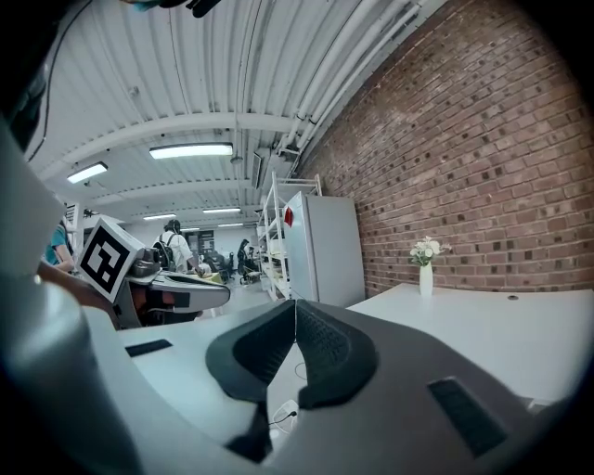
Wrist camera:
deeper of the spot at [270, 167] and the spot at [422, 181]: The spot at [270, 167]
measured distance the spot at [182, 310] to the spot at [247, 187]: 390.9 cm
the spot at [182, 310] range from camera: 13.3 cm
